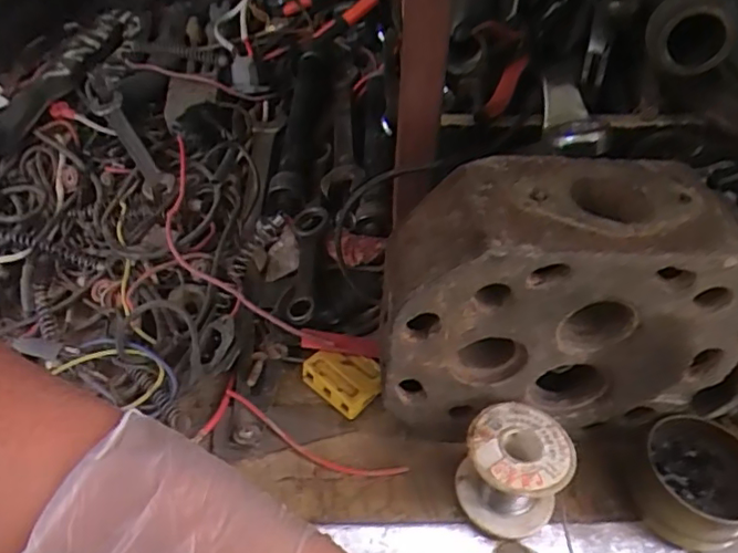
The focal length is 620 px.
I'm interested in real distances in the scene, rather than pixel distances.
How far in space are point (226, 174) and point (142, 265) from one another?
0.103m

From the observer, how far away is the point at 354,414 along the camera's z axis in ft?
1.296

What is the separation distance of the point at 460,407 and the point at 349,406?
7.2cm

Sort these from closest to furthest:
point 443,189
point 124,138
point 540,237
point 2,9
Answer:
point 540,237
point 443,189
point 124,138
point 2,9

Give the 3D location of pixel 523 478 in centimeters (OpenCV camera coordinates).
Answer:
(7.8, 10.2, 31.7)

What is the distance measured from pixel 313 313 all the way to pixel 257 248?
0.236 feet

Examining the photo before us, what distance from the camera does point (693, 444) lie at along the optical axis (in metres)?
0.371

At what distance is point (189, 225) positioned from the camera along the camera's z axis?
48.0 centimetres

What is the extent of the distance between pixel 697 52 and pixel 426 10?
0.177 metres

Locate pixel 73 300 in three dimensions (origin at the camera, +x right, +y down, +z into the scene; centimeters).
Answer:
(-22.0, 1.8, 45.6)

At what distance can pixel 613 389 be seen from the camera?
1.171ft

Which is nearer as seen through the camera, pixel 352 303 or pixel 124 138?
pixel 352 303

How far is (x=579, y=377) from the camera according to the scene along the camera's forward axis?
0.367 m

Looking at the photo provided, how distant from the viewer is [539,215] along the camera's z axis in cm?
30.0

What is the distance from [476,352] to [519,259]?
7.8 centimetres

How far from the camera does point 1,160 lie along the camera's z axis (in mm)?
531

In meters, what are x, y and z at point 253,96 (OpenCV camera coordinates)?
(-0.106, -0.165, 0.569)

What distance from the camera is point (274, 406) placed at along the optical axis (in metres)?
0.406

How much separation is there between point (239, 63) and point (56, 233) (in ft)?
0.742

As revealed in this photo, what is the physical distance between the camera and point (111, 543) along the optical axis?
0.153 m

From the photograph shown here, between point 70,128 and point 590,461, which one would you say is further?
point 70,128

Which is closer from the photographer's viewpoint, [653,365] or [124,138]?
[653,365]

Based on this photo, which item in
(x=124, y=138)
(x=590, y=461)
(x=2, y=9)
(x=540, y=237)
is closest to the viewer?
(x=540, y=237)
